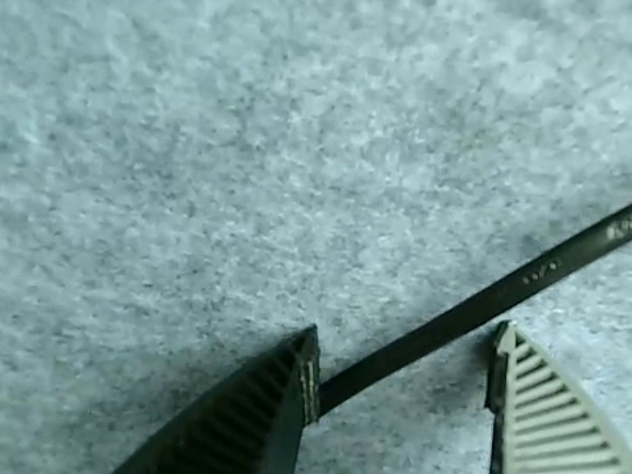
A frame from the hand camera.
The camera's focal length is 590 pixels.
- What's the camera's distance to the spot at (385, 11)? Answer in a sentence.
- Judging by eye, the spot at (385, 11) is 10.4 centimetres from the camera.
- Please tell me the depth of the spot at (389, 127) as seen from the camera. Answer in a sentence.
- Looking through the camera, the spot at (389, 127) is about 11.4 centimetres away.
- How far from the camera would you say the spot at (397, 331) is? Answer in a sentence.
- The range from the camera to the spot at (397, 331) is 13.3 centimetres.
